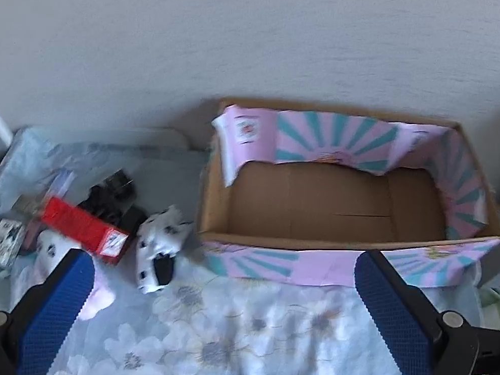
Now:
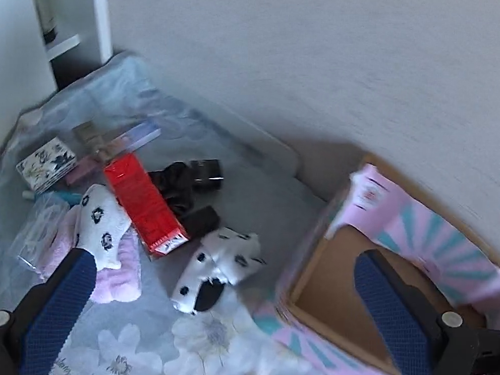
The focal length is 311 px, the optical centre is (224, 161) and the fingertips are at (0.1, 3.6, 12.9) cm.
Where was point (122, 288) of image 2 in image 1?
[98, 296]
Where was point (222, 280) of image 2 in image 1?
[166, 252]
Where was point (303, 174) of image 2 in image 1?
[194, 144]
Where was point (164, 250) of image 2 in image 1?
[113, 252]
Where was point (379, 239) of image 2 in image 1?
[279, 158]
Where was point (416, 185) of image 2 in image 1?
[277, 100]
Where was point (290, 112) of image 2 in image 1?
[154, 104]
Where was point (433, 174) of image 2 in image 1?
[283, 84]
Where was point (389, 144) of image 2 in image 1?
[234, 82]
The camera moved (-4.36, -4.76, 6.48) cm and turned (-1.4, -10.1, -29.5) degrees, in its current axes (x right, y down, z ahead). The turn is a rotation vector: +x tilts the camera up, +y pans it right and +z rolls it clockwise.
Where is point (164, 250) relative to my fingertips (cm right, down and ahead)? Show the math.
Match in image 1: (113, 252)
Lens distortion: large, but it has little effect on this depth
With the camera's turn undone = (113, 252) rotated by (1.4, 10.1, 29.5) degrees = (144, 190)
Parallax in y = 190 - 250 = -60 px
Pixels from centre = 190 - 161 = 29 px
Depth = (focal length * move down - pixels from centre * move ahead) / parallax = (311 * (-4.76) - 29 * 6.48) / (-60) = (-1480.36 - 187.92) / (-60) = -1668.28 / (-60) = 27.8 cm
Right of the camera ≈ -5.6 cm
Down from the camera ≈ 8.3 cm
Offset = (right, down, depth) - fingertips = (-5.6, 8.3, 27.8) - (0.1, 3.6, 12.9) = (-5.7, 4.7, 14.9) cm
Between the fingers? no
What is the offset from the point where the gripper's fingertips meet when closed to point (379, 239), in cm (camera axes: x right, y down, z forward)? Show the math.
Match in image 1: (279, 158)
Lens distortion: too large to triangulate
Depth by eye ≈ 28.9 cm
Right of the camera ≈ 16.2 cm
Down from the camera ≈ 8.2 cm
Offset = (right, down, depth) - fingertips = (16.2, 8.2, 28.9) - (0.1, 3.6, 12.9) = (16.1, 4.6, 16.0) cm
Between the fingers? no
